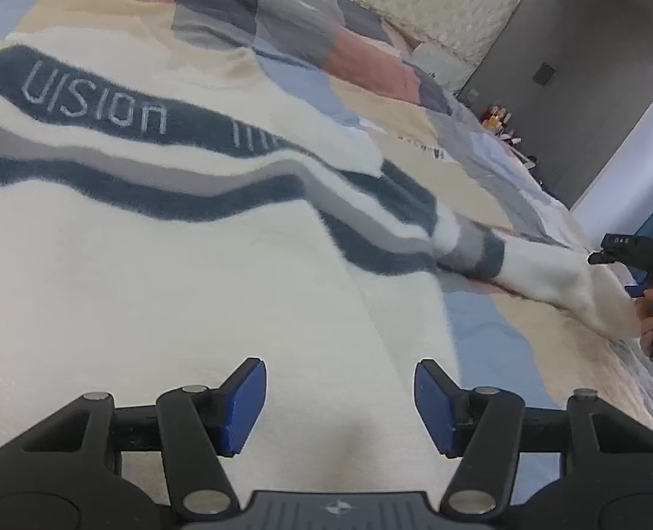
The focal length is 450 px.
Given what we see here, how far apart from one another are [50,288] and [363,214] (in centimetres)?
30.1

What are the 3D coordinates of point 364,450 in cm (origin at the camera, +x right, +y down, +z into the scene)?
(1.9, 9.6, 21.8)

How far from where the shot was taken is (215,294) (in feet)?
0.813

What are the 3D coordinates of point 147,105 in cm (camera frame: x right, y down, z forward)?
(-16.1, -14.3, 36.5)

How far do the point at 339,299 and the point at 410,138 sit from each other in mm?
615

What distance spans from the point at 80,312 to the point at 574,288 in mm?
635

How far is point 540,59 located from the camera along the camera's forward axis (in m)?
1.506

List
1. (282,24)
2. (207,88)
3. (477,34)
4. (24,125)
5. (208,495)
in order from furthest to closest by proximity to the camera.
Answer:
(477,34)
(282,24)
(207,88)
(24,125)
(208,495)

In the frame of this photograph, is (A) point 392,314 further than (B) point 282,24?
No

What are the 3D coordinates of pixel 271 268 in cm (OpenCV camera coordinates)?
(-3.5, 0.2, 29.1)

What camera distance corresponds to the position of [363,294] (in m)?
0.337

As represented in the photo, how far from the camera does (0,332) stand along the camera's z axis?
6.10 inches

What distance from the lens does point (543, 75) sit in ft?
5.122

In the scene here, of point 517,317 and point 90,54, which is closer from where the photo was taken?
point 90,54

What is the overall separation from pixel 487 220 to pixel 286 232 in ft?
1.611

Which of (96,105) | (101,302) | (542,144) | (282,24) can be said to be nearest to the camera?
(101,302)

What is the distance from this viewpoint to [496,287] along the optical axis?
0.536m

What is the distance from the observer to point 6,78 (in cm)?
25.9

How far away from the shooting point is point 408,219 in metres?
0.484

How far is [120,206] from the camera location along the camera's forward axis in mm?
253

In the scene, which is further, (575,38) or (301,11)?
(575,38)

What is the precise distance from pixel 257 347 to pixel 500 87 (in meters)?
1.650

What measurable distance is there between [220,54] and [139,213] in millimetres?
385
